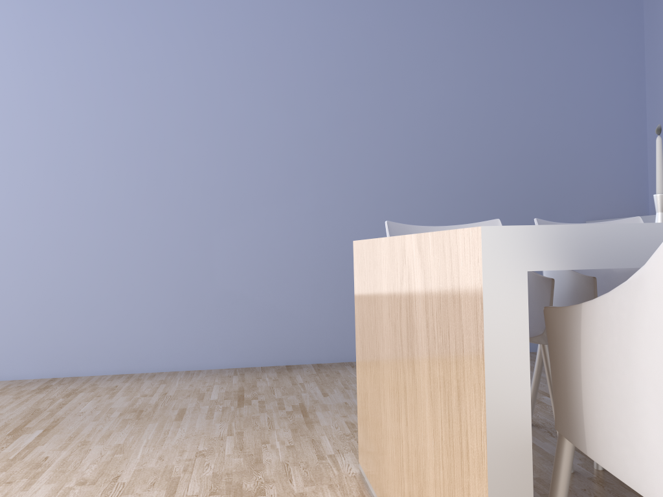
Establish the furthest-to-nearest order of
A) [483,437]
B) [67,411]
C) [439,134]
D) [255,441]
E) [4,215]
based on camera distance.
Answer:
[439,134], [4,215], [67,411], [255,441], [483,437]

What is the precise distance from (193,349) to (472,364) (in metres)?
2.77

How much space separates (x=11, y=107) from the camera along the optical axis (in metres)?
3.27

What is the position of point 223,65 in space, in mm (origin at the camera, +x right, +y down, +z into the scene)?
(-650, -1096, 3442)

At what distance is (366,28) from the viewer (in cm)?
357

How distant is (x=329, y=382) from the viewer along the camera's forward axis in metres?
3.01

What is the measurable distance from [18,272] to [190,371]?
3.67 ft

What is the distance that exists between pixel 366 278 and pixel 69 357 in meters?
2.39

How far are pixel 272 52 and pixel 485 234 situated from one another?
2.96 m

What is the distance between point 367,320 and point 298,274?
1.90 meters

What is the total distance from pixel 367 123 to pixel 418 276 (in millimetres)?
2575

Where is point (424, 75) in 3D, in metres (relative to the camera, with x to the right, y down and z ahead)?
(0.59, -1.09, 3.62)

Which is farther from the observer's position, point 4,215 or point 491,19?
point 491,19

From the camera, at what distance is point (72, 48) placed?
332 centimetres

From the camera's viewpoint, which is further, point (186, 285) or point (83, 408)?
point (186, 285)

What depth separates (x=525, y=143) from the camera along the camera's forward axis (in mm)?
3719

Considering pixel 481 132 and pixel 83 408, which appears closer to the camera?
pixel 83 408

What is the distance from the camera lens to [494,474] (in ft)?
2.70

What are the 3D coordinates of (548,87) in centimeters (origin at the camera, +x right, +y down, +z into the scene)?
(142, -105, 375)

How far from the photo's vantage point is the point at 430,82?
3.63m

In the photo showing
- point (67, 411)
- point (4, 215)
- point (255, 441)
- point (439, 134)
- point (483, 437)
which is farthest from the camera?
point (439, 134)

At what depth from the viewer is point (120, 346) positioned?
3.34 metres

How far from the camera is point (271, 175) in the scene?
3478 millimetres
